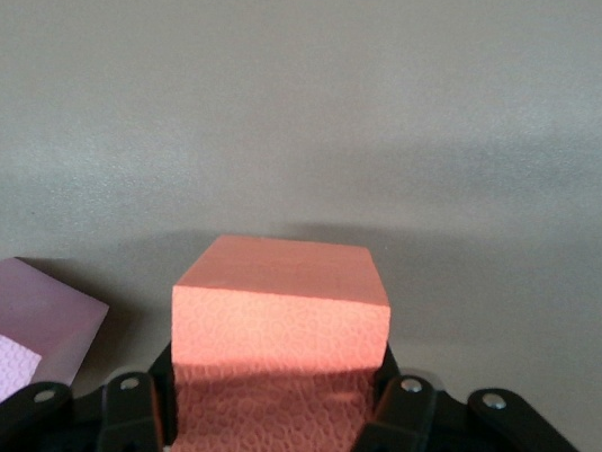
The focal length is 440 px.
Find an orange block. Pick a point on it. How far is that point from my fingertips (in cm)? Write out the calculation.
Where the fingertips would meet: pixel (282, 356), depth ≈ 16.4 cm
Orange block: pixel (281, 320), depth ≈ 11.8 cm
Forward = object depth - fingertip depth = 11.8 - 16.4 = -4.6 cm
Right of the fingertips ≈ 0.3 cm
Down from the fingertips ≈ -2.7 cm
Total distance = √(forward² + right² + down²) = √((-4.6)² + 0.3² + (-2.7)²) = 5.3 cm
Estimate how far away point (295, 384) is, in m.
0.12
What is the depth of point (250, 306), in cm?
11.8
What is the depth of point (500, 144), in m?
0.23
